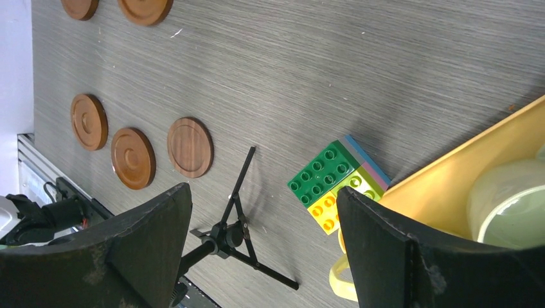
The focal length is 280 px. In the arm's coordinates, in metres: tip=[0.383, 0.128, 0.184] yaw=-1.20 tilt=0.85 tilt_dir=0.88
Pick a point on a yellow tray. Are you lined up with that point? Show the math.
Yellow tray: at (428, 197)
Where the gripper would land, going straight down: (327, 160)
Offset right in the picture ≈ 0.083 m
Offset up in the picture ≈ -0.038 m
Picture right, in the arm's axes = (cos(yaw), sin(yaw)) = (cos(-1.20), sin(-1.20)) = (0.362, -0.932)
Picture up, in the arm's axes = (-sin(yaw), cos(yaw)) = (0.932, 0.362)
Move = offset right × picture right + offset up × picture up = 0.083 × (0.362, -0.932) + (-0.038) × (0.932, 0.362) = (-0.005, -0.091) m
Goal = tip + move = (0.383, 0.128) + (-0.005, -0.091) = (0.378, 0.037) m
Distance to move = √((-0.005)² + (-0.091)²) = 0.091 m
Lined up (within 0.02 m)? 0.091 ≥ 0.02, so no
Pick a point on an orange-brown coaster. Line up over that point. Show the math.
Orange-brown coaster: at (133, 155)
Where the gripper would land, going straight down: (327, 160)
Offset right in the picture ≈ -0.362 m
Offset up in the picture ≈ -0.031 m
Picture right, in the arm's axes = (cos(yaw), sin(yaw)) = (cos(-1.20), sin(-1.20)) = (0.362, -0.932)
Picture up, in the arm's axes = (-sin(yaw), cos(yaw)) = (0.932, 0.362)
Move = offset right × picture right + offset up × picture up = -0.362 × (0.362, -0.932) + (-0.031) × (0.932, 0.362) = (-0.160, 0.326) m
Goal = tip + move = (0.383, 0.128) + (-0.160, 0.326) = (0.223, 0.454) m
Distance to move = √((-0.160)² + 0.326²) = 0.363 m
Already lined up (within 0.02 m)? 0.363 ≥ 0.02, so no
